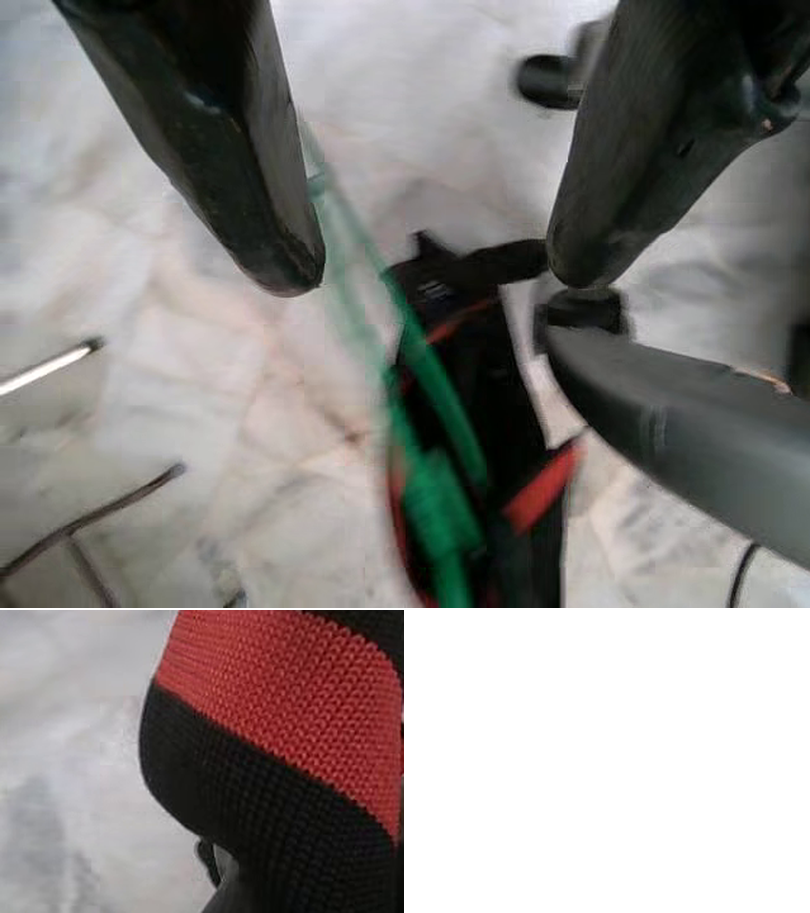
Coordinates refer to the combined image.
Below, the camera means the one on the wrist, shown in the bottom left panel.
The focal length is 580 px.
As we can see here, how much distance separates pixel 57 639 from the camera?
3.029ft

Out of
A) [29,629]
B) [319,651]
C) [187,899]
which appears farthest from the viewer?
[29,629]

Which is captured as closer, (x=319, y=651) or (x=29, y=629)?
(x=319, y=651)

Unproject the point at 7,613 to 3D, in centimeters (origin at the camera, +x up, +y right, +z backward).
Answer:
(22.6, -29.5, -95.3)

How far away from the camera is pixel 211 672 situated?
0.06 m

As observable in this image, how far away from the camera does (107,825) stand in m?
0.81

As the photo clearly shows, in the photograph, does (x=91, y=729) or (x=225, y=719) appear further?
(x=91, y=729)

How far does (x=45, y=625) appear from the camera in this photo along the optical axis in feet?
3.07

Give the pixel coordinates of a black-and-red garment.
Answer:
(300, 874)

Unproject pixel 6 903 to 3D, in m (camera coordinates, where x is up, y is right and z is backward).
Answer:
(-0.188, -0.255, -0.798)

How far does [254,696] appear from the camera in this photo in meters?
0.06

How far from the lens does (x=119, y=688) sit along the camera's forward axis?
878 millimetres

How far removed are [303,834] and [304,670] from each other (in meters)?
0.02

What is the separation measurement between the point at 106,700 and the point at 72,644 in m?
0.11

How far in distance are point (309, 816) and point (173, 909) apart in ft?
2.37

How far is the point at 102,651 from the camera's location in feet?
2.96

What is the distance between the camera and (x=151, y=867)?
2.546ft

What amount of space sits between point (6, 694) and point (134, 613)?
0.22 m
